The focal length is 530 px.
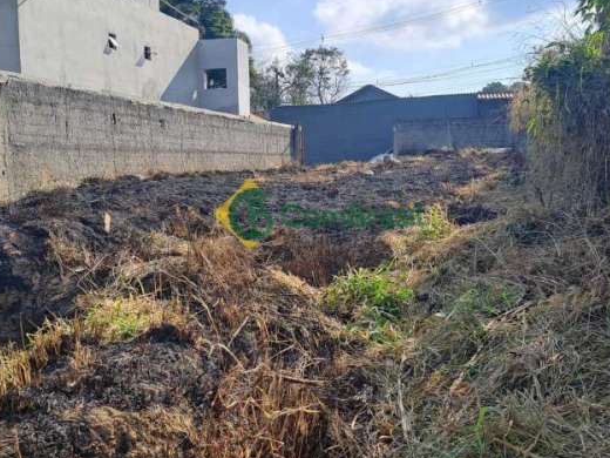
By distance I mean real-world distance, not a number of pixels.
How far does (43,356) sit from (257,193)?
7065 mm

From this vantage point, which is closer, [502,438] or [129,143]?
[502,438]

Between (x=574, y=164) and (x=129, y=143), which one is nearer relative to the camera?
(x=574, y=164)

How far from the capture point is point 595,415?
1.96 metres

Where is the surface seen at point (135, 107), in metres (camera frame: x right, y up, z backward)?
(-3.60, 2.58, -11.27)

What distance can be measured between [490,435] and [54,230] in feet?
13.4

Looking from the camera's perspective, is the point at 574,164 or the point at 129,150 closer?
the point at 574,164

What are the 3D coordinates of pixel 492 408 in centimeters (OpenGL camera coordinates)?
(72, -69, -203)

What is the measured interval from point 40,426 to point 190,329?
3.23ft

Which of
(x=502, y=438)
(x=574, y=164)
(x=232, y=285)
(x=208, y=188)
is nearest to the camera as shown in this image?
(x=502, y=438)

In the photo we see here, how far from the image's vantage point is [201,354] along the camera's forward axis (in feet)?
8.98

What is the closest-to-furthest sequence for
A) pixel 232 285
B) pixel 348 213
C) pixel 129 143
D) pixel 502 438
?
pixel 502 438 → pixel 232 285 → pixel 348 213 → pixel 129 143

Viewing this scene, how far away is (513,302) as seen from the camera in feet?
9.97

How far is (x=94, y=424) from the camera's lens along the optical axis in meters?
2.04

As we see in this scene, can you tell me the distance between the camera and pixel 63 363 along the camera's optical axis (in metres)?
2.61

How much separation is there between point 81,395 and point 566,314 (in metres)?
2.33

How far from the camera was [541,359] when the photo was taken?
2.34 m

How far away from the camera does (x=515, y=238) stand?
4.15m

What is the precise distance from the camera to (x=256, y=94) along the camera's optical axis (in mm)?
37233

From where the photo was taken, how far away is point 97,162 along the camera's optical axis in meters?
10.1

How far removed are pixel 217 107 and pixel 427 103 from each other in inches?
414

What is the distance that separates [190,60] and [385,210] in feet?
54.1

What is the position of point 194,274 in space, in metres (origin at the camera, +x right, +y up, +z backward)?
(-0.77, -0.31, -3.71)
